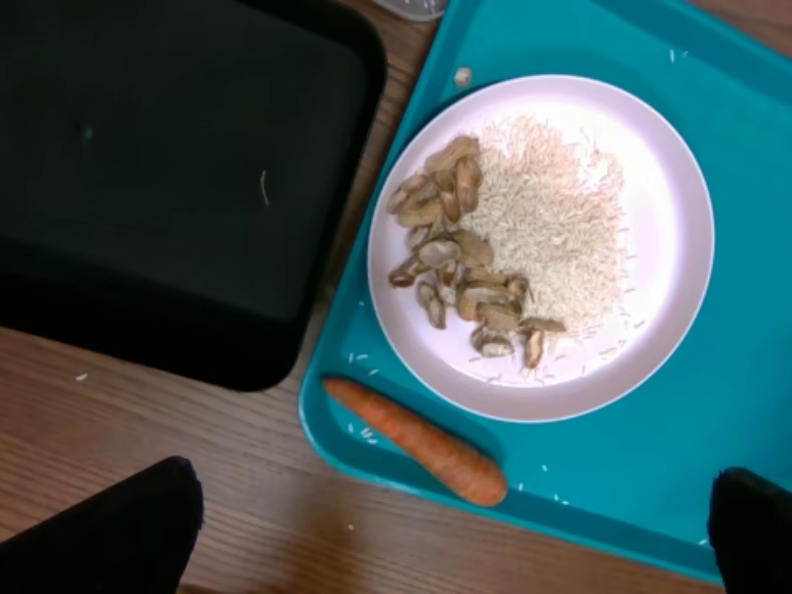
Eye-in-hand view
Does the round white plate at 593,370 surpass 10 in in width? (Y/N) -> N.
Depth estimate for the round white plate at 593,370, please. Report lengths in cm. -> Measured from the camera, the round white plate at 593,370 is 32.2 cm away.
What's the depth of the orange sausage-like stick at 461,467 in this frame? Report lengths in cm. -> The range from the camera to the orange sausage-like stick at 461,467 is 30.7 cm.
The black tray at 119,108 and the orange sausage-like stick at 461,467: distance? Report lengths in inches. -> The black tray at 119,108 and the orange sausage-like stick at 461,467 are 10.1 in apart.
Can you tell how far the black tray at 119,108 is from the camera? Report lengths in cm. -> From the viewpoint of this photo, the black tray at 119,108 is 25.9 cm away.
